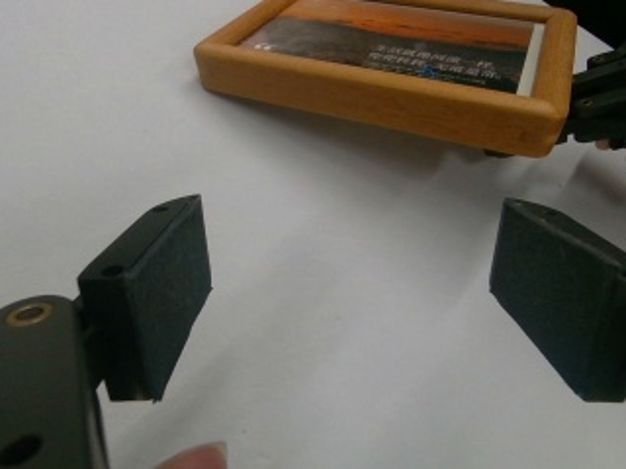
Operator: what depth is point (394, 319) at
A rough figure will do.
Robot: Roughly 0.17 m from the viewpoint.
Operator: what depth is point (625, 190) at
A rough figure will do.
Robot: Roughly 0.27 m from the viewpoint.
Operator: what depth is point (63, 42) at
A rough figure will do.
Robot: Roughly 0.22 m from the viewpoint.
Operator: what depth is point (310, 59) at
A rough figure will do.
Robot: Roughly 0.20 m from the viewpoint.
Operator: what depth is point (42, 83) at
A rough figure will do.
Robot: Roughly 0.20 m from the viewpoint.
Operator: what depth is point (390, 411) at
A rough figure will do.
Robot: Roughly 0.15 m from the viewpoint.
